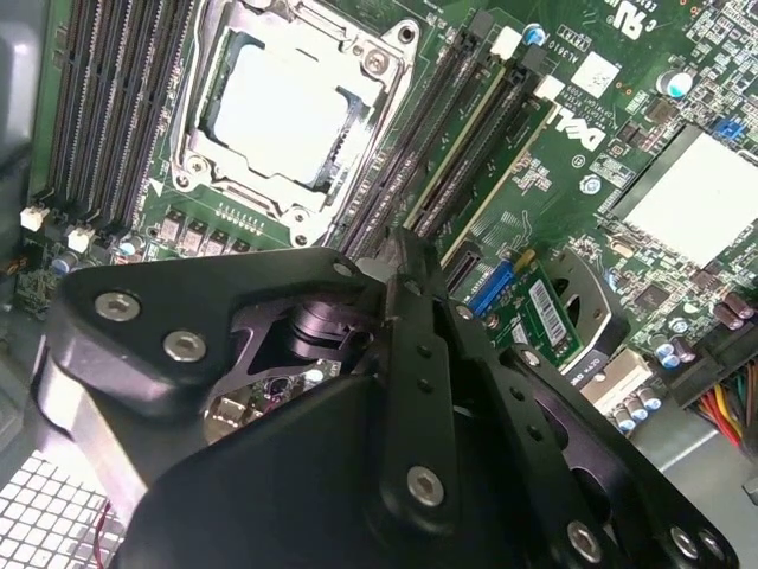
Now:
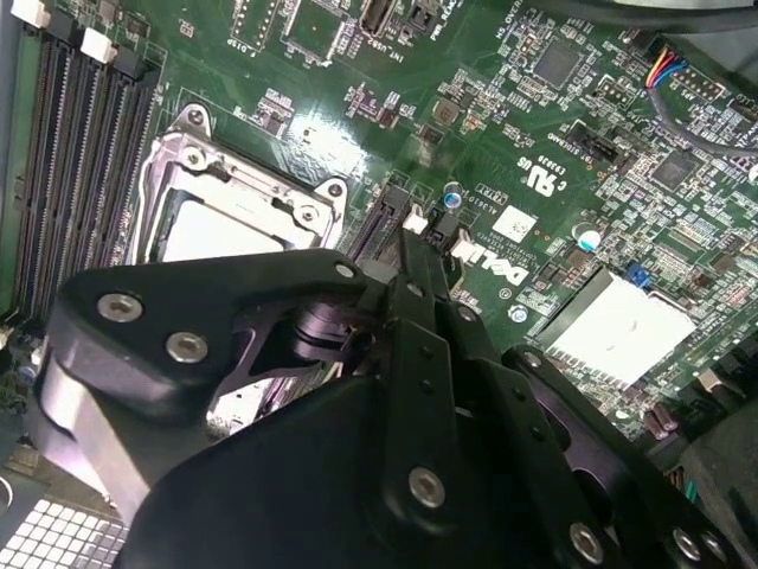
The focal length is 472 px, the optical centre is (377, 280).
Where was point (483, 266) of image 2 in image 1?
[558, 127]
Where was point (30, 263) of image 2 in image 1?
[68, 134]
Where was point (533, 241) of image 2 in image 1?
[614, 95]
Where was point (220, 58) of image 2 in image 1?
out of view
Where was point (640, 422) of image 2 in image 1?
[708, 317]
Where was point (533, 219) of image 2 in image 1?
[616, 69]
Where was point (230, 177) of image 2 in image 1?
[294, 16]
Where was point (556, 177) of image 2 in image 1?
[645, 14]
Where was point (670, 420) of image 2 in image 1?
[747, 306]
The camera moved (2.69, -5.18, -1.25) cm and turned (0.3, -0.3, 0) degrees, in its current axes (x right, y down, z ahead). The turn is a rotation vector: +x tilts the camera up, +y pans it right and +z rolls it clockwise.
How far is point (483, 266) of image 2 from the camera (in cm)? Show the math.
Same point in image 1: (558, 127)
Lens distortion: small
Corrected for the turn = (558, 127) rotated by (-0.3, 0.3, 0) degrees = (561, 129)
Disparity in y = 129 - 266 = -137 px
Pixels from centre = 129 - 280 = -151 px
Depth = (focal length * move down - pixels from centre * move ahead) / disparity = (472 * (-5.18) - (-151) * (-1.25)) / (-137) = (-2444.96 - 188.75) / (-137) = -2633.71 / (-137) = 19.2 cm
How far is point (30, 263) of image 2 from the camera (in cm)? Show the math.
Same point in image 1: (68, 134)
Lens distortion: small
Corrected for the turn = (68, 134) rotated by (-0.3, 0.3, 0) degrees = (72, 137)
Disparity in y = 137 - 263 = -126 px
Pixels from centre = 137 - 280 = -143 px
Depth = (focal length * move down - pixels from centre * move ahead) / disparity = (472 * (-5.18) - (-143) * (-1.25)) / (-126) = (-2444.96 - 178.75) / (-126) = -2623.71 / (-126) = 20.8 cm
